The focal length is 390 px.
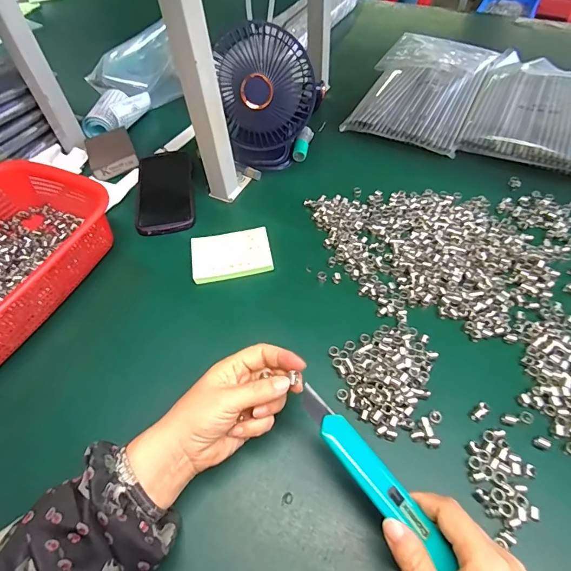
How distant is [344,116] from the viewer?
2.227 feet

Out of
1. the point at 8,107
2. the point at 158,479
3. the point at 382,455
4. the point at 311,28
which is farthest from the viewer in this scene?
the point at 311,28

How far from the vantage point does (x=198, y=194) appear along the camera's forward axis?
0.567 metres

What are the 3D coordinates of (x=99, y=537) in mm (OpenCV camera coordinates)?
(-125, 170, 262)

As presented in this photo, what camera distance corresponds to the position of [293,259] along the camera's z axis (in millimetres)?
483

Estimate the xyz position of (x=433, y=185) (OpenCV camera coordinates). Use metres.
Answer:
(0.213, -0.144, 0.558)

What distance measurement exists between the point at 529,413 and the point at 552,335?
9.4 cm

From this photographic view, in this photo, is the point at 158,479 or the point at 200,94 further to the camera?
the point at 200,94

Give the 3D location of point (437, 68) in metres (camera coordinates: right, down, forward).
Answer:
(0.281, -0.401, 0.719)

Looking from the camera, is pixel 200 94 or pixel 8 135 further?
pixel 8 135

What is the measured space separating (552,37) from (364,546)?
1044 mm

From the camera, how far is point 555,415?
35.0 cm

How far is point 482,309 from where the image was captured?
42.0cm

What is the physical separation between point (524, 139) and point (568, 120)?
0.302 feet

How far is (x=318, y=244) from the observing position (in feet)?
1.633

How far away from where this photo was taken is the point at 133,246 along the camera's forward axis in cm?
51.5

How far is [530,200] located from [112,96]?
71.0 centimetres

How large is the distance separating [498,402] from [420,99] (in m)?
0.532

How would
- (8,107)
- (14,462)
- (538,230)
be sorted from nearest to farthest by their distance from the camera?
1. (14,462)
2. (538,230)
3. (8,107)

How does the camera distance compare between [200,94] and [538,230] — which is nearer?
[200,94]

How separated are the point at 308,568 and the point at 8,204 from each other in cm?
56.9

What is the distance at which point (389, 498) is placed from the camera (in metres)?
0.263

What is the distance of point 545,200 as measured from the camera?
52.3cm
